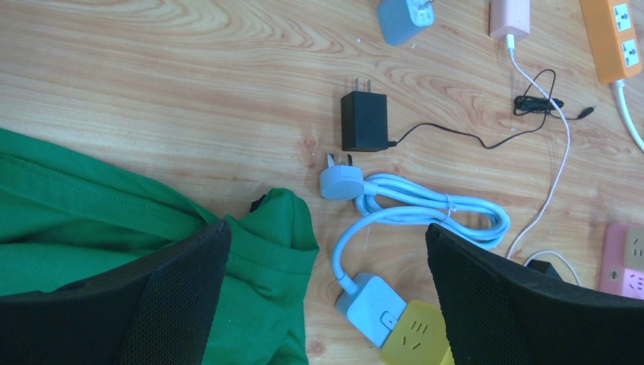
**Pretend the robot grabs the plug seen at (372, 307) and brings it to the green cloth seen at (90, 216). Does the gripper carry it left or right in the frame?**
Left

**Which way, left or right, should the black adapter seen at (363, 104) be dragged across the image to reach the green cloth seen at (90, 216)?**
Left

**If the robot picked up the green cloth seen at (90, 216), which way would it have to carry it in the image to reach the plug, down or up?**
Down

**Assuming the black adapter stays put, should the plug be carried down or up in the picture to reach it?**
Up

